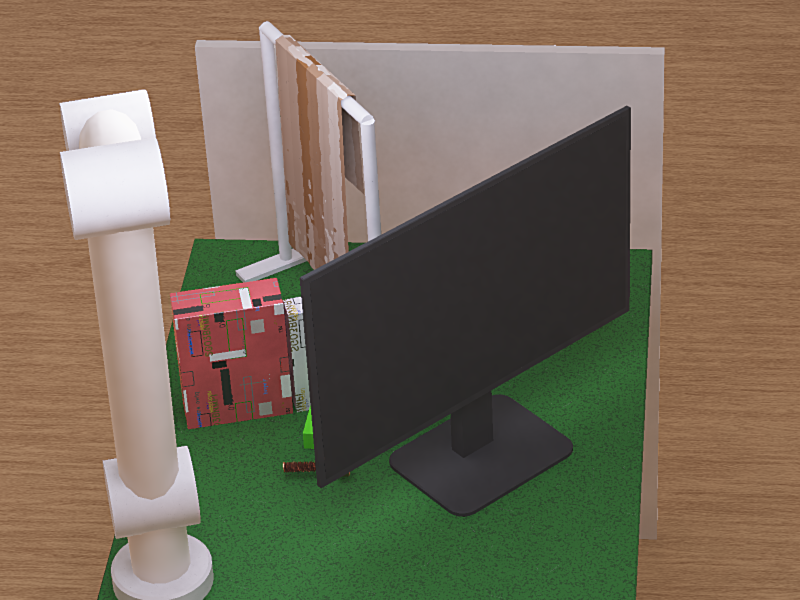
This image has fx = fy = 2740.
What's the range from the camera to the box at (x=232, y=353)? Answer in metres. Just the number. -> 3.83
Is the monitor at (x=469, y=321) further away from the camera than pixel (x=390, y=218)? (Y/N) -> N
Camera distance of pixel (x=426, y=139)? Answer in metres. Just the number. -> 4.35
